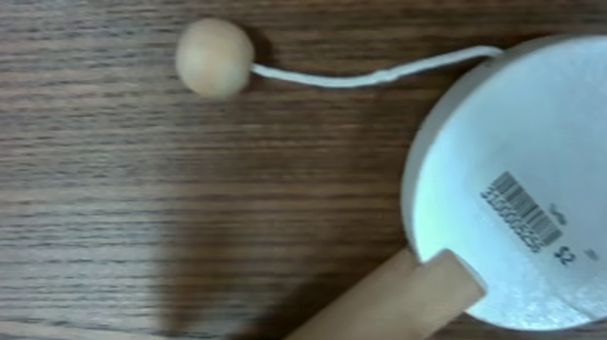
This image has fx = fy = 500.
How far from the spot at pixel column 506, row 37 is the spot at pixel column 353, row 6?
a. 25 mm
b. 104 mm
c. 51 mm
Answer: a. 25 mm
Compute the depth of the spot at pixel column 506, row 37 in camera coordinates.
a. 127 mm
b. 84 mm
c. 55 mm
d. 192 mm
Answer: b. 84 mm
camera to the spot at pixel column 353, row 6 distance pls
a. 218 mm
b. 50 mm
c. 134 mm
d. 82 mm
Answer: d. 82 mm
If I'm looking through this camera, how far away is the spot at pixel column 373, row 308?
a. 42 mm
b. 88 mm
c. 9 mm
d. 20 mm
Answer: b. 88 mm
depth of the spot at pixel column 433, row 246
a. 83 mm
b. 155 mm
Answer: a. 83 mm
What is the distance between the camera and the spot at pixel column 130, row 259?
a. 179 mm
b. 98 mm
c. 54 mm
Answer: b. 98 mm
